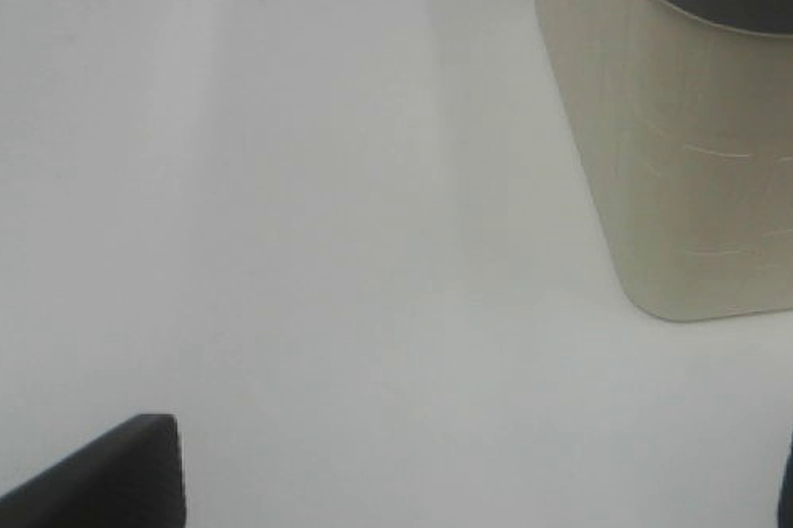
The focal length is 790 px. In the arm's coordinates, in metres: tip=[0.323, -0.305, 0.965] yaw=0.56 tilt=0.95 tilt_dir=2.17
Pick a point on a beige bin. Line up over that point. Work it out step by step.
Beige bin: pixel (773, 78)
Where the gripper would land: below the picture
Gap right in the picture ≈ 0.102 m
Gap up in the picture ≈ 0.168 m
Picture right, in the arm's axes = (cos(yaw), sin(yaw)) = (cos(0.56), sin(0.56)) = (0.847, 0.531)
Picture up, in the arm's axes = (-sin(yaw), cos(yaw)) = (-0.531, 0.847)
Move = gap right · picture right + gap up · picture up = 0.102 · (0.847, 0.531) + 0.168 · (-0.531, 0.847) = (-0.003, 0.196) m
New position = tip + move = (0.323, -0.305) + (-0.003, 0.196) = (0.320, -0.109) m
Length of the move = √((-0.003)² + 0.196²) = 0.196 m
Lined up before moving (within 0.02 m)? 0.196 ≥ 0.02, so no
